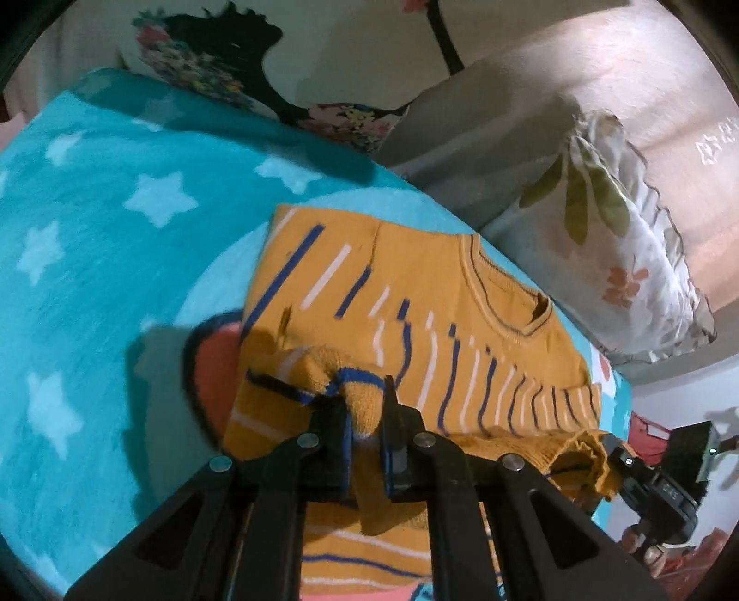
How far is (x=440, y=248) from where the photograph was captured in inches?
8.86

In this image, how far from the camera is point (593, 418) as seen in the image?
0.253m

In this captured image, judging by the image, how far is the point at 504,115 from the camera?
0.630ft

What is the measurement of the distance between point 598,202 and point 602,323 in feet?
0.708

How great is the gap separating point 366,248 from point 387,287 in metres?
0.030

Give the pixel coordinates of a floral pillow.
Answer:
[614, 240]

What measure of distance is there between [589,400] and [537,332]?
0.421 feet

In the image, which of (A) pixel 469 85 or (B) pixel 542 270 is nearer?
(A) pixel 469 85

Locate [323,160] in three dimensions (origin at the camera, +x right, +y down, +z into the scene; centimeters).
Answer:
(-3.5, -12.0, 20.9)

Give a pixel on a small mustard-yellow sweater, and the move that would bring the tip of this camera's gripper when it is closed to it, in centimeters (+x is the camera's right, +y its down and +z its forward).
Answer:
[416,295], offset (3.6, -4.3, 7.0)

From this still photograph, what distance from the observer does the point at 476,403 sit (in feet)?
0.648

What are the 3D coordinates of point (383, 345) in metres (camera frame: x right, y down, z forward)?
(0.011, 0.023, 0.175)

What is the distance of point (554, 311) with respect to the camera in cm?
27.5

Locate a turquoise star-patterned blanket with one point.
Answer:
(92, 240)

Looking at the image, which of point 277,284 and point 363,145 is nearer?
point 277,284

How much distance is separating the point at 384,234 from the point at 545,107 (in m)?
0.188

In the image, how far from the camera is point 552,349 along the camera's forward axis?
26.7 centimetres

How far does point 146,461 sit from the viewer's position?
0.103m

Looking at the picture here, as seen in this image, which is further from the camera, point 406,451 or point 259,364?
point 259,364

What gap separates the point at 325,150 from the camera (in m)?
0.213
